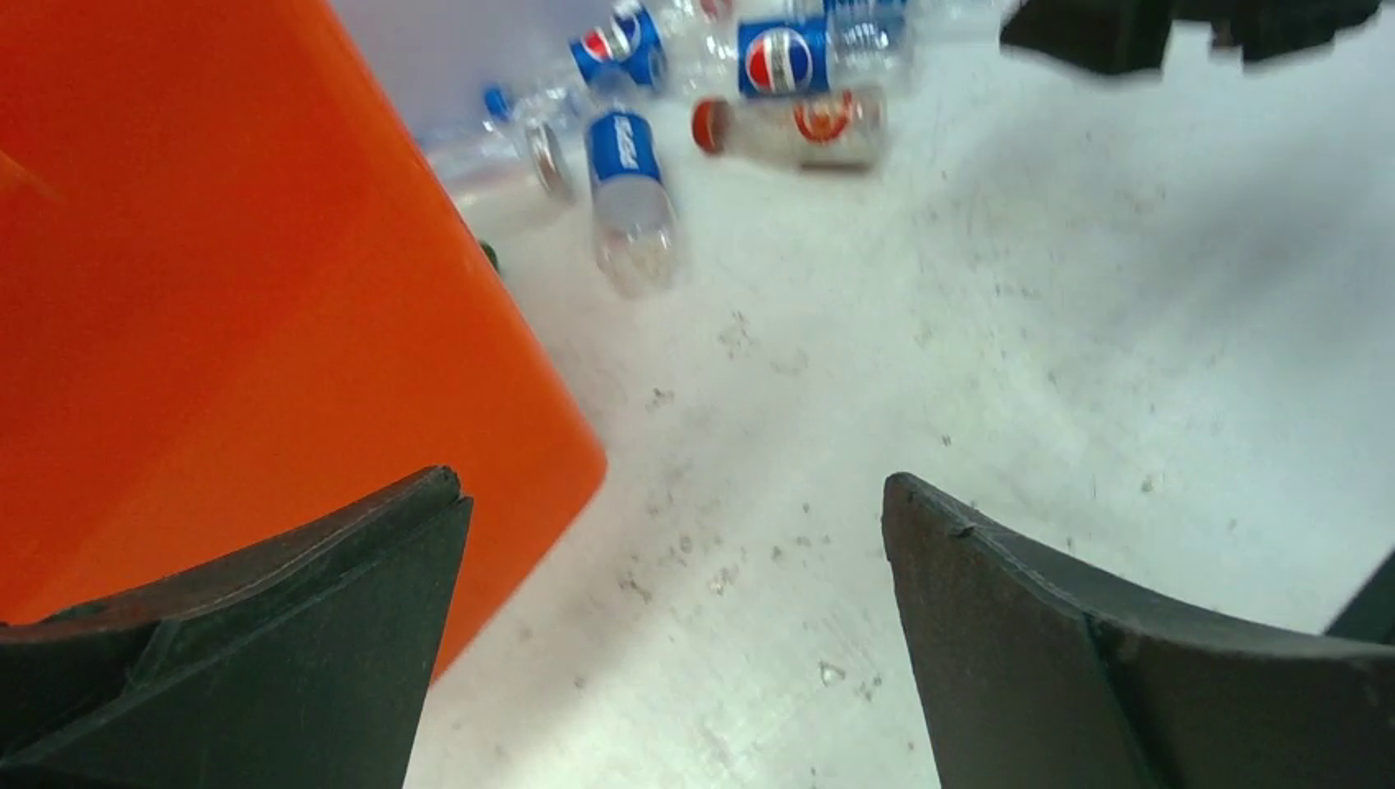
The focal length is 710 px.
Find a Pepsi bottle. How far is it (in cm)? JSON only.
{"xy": [632, 209], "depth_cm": 51.5}
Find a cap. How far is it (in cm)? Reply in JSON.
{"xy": [709, 110], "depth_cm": 56.8}
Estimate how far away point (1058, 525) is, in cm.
39.3
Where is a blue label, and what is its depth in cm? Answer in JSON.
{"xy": [782, 45], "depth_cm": 56.0}
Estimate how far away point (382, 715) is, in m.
0.111
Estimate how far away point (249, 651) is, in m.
0.078
